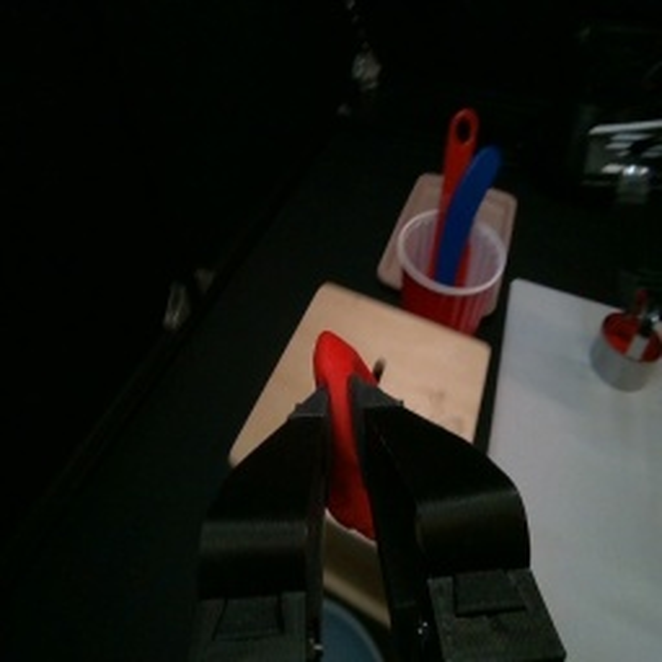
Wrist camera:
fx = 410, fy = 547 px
More than 60 centimeters between the camera and the red handle seen at column 453, row 159?

no

More than 20 centimeters between the camera and the point at column 598, row 552?

yes

More than 80 centimeters between the camera and the point at column 557, row 502?

no

More than 80 centimeters between the camera and the point at column 634, row 407?

no

More than 21 centimeters between the camera and the point at column 536, row 415?

yes

More than 100 centimeters between the camera and the blue handle seen at column 469, row 200?

no

How far off is the point at column 332, row 479 from whoever took this picture?

13.1 centimeters

Pick the farther one: the point at column 500, row 487 or the point at column 394, row 583.

the point at column 394, row 583

